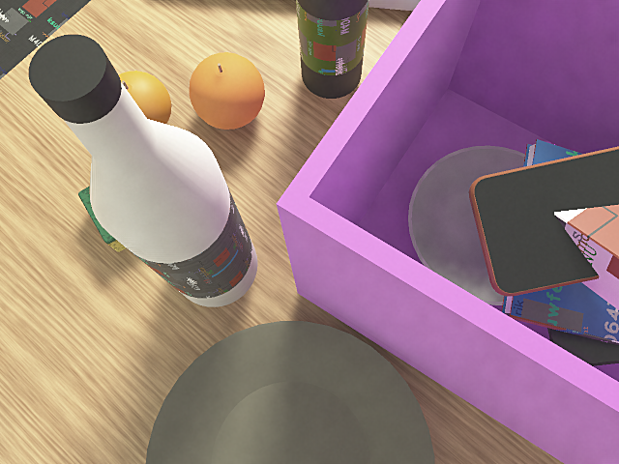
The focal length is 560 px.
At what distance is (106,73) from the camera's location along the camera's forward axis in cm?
21.5

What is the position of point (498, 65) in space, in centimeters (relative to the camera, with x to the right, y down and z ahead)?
(16.2, -14.3, 47.8)

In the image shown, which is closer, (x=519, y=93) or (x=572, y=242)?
(x=572, y=242)

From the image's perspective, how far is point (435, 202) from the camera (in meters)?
0.499

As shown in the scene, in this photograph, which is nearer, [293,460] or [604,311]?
[604,311]

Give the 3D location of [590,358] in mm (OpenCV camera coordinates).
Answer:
(210, 94, 417)

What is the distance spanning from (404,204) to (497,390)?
20.3 cm

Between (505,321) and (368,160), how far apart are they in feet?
0.514

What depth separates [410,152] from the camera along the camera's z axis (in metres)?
0.526

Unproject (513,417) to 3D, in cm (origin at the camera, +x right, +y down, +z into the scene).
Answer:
(14.6, 13.3, 40.0)

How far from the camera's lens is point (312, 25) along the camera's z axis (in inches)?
17.83

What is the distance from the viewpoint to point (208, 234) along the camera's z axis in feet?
1.095

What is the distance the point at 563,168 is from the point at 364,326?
0.187m

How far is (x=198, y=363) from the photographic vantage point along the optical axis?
45.2 cm

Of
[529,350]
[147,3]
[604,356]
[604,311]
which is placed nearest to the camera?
[529,350]

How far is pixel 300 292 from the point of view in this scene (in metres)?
0.478

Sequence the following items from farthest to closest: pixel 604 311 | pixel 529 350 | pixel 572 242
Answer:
pixel 604 311
pixel 572 242
pixel 529 350

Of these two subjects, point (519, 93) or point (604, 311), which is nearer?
point (604, 311)

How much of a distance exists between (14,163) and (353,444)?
40.7cm

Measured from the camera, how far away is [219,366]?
45.6cm

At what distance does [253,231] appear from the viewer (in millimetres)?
509

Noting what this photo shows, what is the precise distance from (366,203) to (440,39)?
0.505ft

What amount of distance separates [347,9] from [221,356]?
0.292 m
